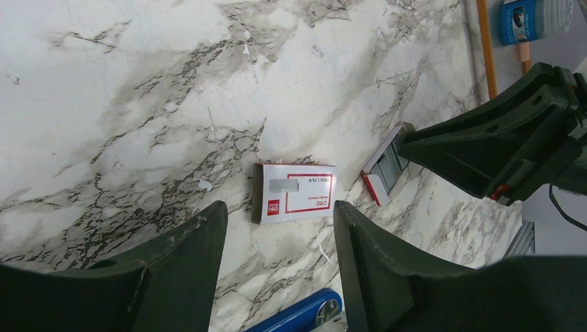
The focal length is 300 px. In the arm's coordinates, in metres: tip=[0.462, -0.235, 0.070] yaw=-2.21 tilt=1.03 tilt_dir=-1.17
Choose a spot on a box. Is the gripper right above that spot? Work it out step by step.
Box: at (294, 188)
Going straight down, the gripper lands at: (232, 197)
Error right in the image ≈ 0.041 m
Error up in the image ≈ 0.004 m
Image right, in the arm's axes = (cos(yaw), sin(yaw)) = (cos(-2.21), sin(-2.21)) = (-0.597, -0.803)
Image up, in the arm's axes = (-sin(yaw), cos(yaw)) = (0.803, -0.597)
Move = error right × image right + error up × image up = 0.041 × (-0.597, -0.803) + 0.004 × (0.803, -0.597) = (-0.021, -0.035) m
New position = tip + move = (0.462, -0.235) + (-0.021, -0.035) = (0.441, -0.270) m
Distance to move = √((-0.021)² + (-0.035)²) = 0.041 m
Lined up (within 0.02 m)? 0.041 ≥ 0.02, so no
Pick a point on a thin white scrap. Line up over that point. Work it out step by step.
Thin white scrap: at (320, 248)
Going straight down, the gripper lands at: (232, 197)
Error right in the image ≈ 0.079 m
Error up in the image ≈ -0.048 m
Image right, in the arm's axes = (cos(yaw), sin(yaw)) = (cos(-2.21), sin(-2.21)) = (-0.597, -0.803)
Image up, in the arm's axes = (-sin(yaw), cos(yaw)) = (0.803, -0.597)
Move = error right × image right + error up × image up = 0.079 × (-0.597, -0.803) + (-0.048) × (0.803, -0.597) = (-0.086, -0.035) m
New position = tip + move = (0.462, -0.235) + (-0.086, -0.035) = (0.376, -0.270) m
Distance to move = √((-0.086)² + (-0.035)²) = 0.093 m
Lined up to begin with (within 0.02 m)? 0.093 ≥ 0.02, so no
